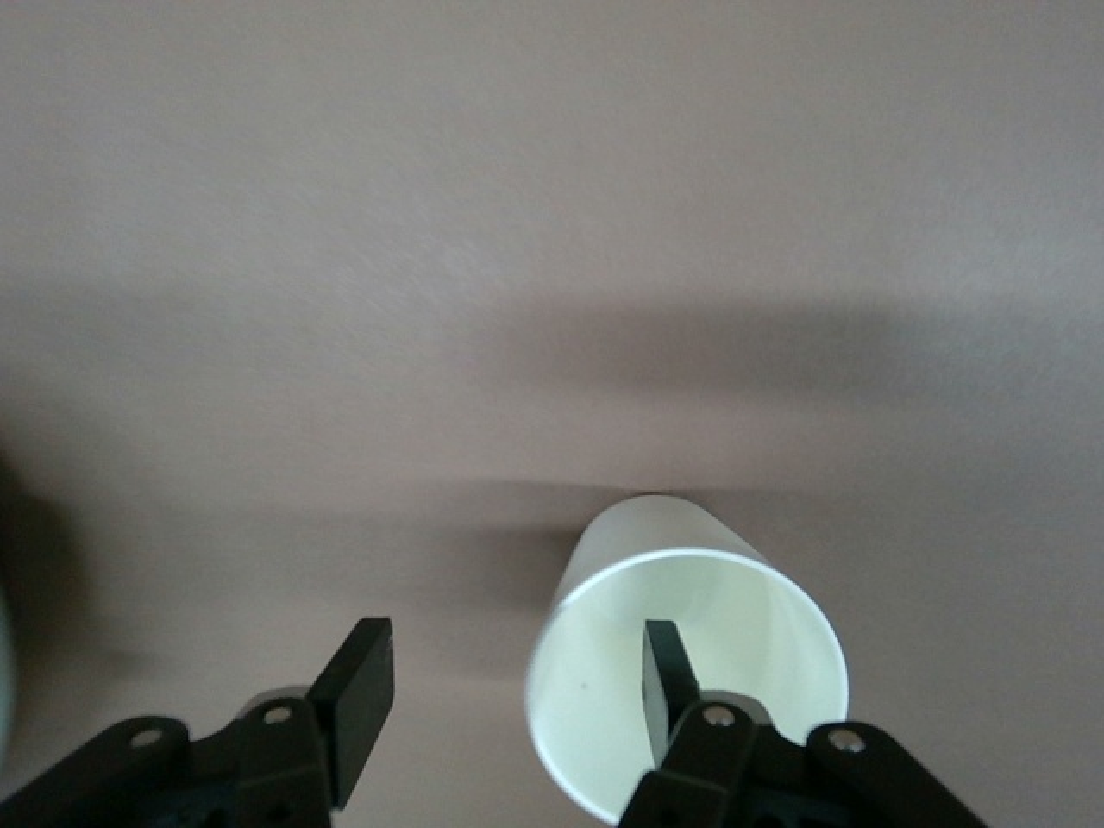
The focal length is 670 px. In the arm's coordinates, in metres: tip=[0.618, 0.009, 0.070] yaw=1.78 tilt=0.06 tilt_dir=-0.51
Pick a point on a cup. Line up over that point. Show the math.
Cup: pixel (589, 677)
Spot straight below the gripper: (537, 566)
Offset right in the image ≈ 0.018 m
Offset up in the image ≈ -0.020 m
Image right, in the arm's axes = (cos(yaw), sin(yaw)) = (cos(1.78), sin(1.78)) = (-0.208, 0.978)
Image up, in the arm's axes = (-sin(yaw), cos(yaw)) = (-0.978, -0.208)
Move = offset right × image right + offset up × image up = 0.018 × (-0.208, 0.978) + (-0.020) × (-0.978, -0.208) = (0.016, 0.022) m
Target = tip + move = (0.618, 0.009) + (0.016, 0.022) = (0.634, 0.031) m
Length of the move = √(0.016² + 0.022²) = 0.027 m
Lined up to begin with (within 0.02 m)? 0.027 ≥ 0.02, so no
